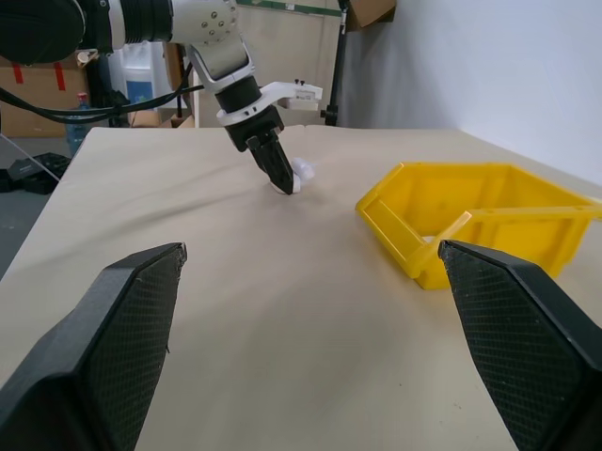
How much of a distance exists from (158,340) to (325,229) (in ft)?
1.05

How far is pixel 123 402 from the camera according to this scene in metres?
0.06

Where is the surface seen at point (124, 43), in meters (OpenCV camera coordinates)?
(-0.147, -0.156, 0.316)

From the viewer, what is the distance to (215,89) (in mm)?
387

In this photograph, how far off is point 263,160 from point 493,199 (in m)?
0.27

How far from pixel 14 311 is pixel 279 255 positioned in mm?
203

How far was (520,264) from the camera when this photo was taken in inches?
2.98

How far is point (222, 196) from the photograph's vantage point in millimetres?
448

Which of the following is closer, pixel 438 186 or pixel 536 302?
pixel 536 302

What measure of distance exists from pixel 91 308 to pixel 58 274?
277mm

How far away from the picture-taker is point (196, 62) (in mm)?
374

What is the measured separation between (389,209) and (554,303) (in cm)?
29.7

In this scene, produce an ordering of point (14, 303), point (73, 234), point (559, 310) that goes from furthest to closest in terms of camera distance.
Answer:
point (73, 234) > point (14, 303) > point (559, 310)

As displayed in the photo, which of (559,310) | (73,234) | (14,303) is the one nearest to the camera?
(559,310)

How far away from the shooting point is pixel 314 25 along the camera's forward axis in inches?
40.16

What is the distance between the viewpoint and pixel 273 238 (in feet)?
1.22

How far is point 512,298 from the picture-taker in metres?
0.07

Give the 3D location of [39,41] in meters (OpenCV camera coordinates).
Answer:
(-0.178, -0.128, 0.255)

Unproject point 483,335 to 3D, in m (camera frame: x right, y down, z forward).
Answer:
(0.041, 0.024, 0.081)

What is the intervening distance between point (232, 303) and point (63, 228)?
0.650 feet

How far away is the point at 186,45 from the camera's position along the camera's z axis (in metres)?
0.36

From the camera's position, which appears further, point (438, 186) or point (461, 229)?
point (438, 186)

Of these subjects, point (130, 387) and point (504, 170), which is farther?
point (504, 170)
